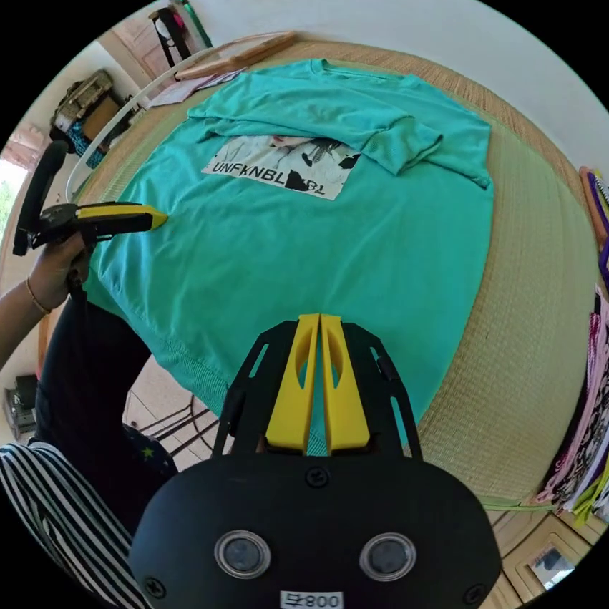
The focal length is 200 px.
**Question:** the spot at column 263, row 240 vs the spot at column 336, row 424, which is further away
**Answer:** The spot at column 263, row 240 lies farther out.

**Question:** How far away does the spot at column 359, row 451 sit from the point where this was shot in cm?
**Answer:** 5.4 centimetres, roughly.

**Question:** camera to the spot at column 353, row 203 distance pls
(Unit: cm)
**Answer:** Its depth is about 22.9 centimetres.

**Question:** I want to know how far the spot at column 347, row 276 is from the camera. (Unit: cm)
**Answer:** I'd estimate 21.3 centimetres.

